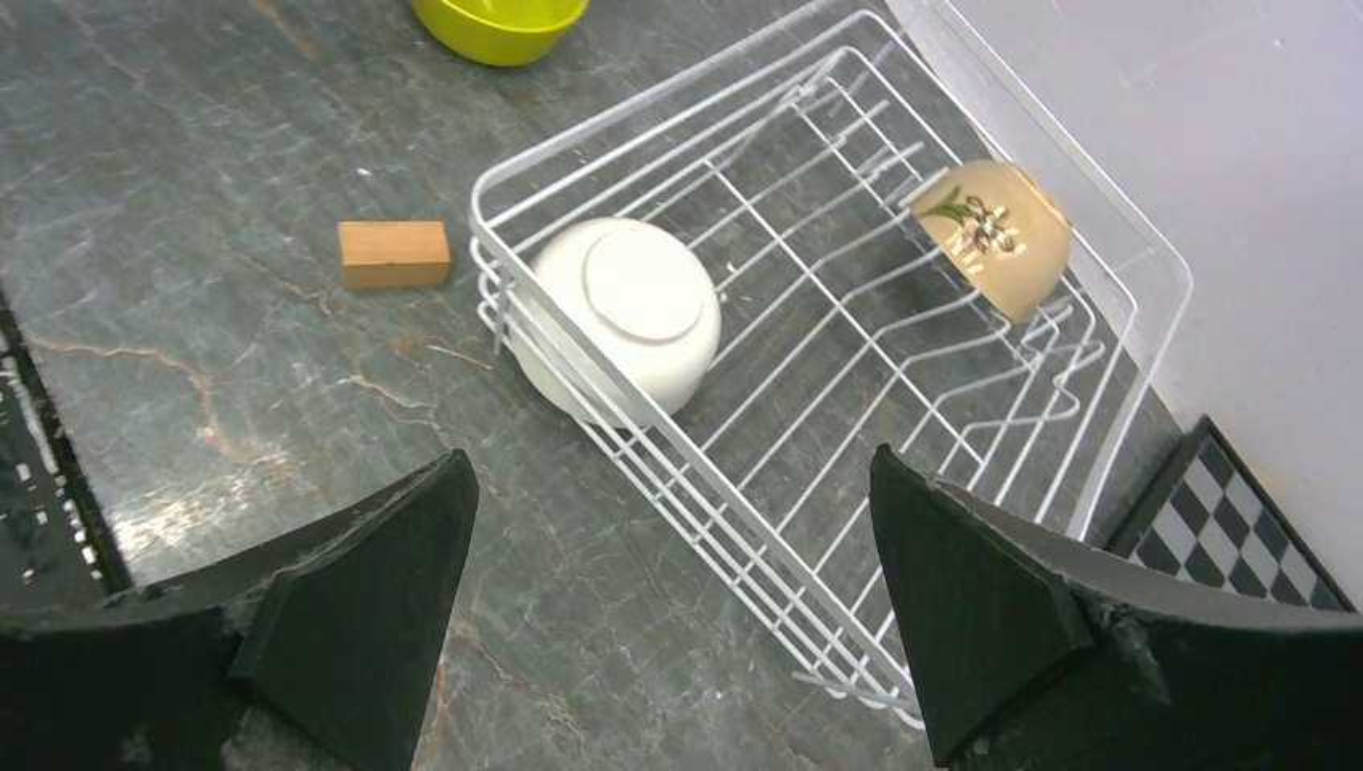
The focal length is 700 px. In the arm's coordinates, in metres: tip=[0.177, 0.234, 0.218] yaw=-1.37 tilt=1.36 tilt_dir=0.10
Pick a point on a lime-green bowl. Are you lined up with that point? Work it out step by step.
Lime-green bowl: pixel (503, 32)
Going straight down, the gripper lands at: (493, 602)
Offset right in the image ≈ -0.038 m
Offset up in the image ≈ 0.304 m
Image right, in the arm's axes = (cos(yaw), sin(yaw)) = (cos(-1.37), sin(-1.37)) = (0.199, -0.980)
Image up, in the arm's axes = (-sin(yaw), cos(yaw)) = (0.980, 0.199)
Move = offset right * image right + offset up * image up = -0.038 * (0.199, -0.980) + 0.304 * (0.980, 0.199) = (0.290, 0.098) m
Target = tip + move = (0.177, 0.234) + (0.290, 0.098) = (0.467, 0.332) m
Distance to move = sqrt(0.290^2 + 0.098^2) = 0.306 m
Lined up (within 0.02 m)? 0.306 >= 0.02, so no
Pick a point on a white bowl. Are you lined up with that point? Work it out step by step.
White bowl: pixel (622, 273)
Going straight down, the gripper lands at: (493, 602)
Offset right in the image ≈ 0.030 m
Offset up in the image ≈ 0.140 m
Image right, in the arm's axes = (cos(yaw), sin(yaw)) = (cos(-1.37), sin(-1.37)) = (0.199, -0.980)
Image up, in the arm's axes = (-sin(yaw), cos(yaw)) = (0.980, 0.199)
Move = offset right * image right + offset up * image up = 0.030 * (0.199, -0.980) + 0.140 * (0.980, 0.199) = (0.143, -0.002) m
Target = tip + move = (0.177, 0.234) + (0.143, -0.002) = (0.320, 0.232) m
Distance to move = sqrt(0.143^2 + (-0.002)^2) = 0.143 m
Lined up (within 0.02 m)? 0.143 >= 0.02, so no
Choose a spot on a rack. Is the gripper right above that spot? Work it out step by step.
Rack: pixel (773, 151)
Going straight down, the gripper lands at: (493, 602)
Offset right in the image ≈ 0.171 m
Offset up in the image ≈ 0.337 m
Image right, in the arm's axes = (cos(yaw), sin(yaw)) = (cos(-1.37), sin(-1.37)) = (0.199, -0.980)
Image up, in the arm's axes = (-sin(yaw), cos(yaw)) = (0.980, 0.199)
Move = offset right * image right + offset up * image up = 0.171 * (0.199, -0.980) + 0.337 * (0.980, 0.199) = (0.364, -0.101) m
Target = tip + move = (0.177, 0.234) + (0.364, -0.101) = (0.541, 0.133) m
Distance to move = sqrt(0.364^2 + (-0.101)^2) = 0.378 m
Lined up (within 0.02 m)? 0.378 >= 0.02, so no
